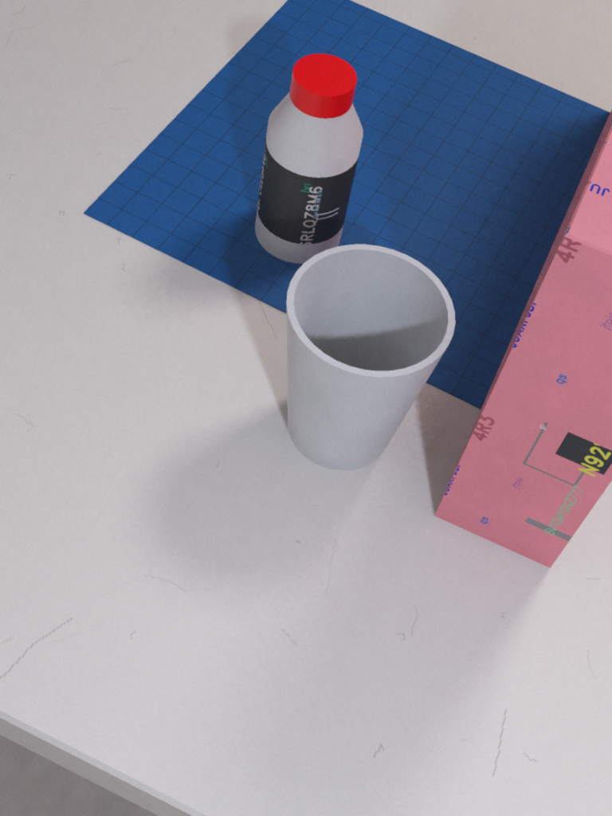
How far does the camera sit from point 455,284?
580 millimetres

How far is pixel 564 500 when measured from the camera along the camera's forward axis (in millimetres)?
448

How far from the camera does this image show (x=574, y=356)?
384 mm

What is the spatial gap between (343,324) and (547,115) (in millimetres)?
258

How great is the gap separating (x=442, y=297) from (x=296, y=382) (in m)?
0.071

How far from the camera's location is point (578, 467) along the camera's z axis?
1.406 feet

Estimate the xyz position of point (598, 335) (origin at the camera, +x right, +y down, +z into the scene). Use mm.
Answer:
(100, -25, 372)

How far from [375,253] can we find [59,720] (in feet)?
0.757

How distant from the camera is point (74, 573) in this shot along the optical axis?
46.0 centimetres

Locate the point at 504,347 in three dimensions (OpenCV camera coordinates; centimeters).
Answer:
(10.2, -3.1, 56.0)

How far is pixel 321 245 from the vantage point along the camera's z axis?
1.860ft

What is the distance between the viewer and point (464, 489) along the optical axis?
1.549 feet

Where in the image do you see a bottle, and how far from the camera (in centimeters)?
(309,161), 51.5 centimeters

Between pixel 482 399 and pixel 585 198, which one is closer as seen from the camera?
pixel 585 198

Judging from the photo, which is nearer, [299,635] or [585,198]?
[585,198]

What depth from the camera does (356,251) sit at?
0.465 m

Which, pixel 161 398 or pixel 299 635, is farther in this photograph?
pixel 161 398

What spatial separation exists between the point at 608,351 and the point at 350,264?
13.5 centimetres
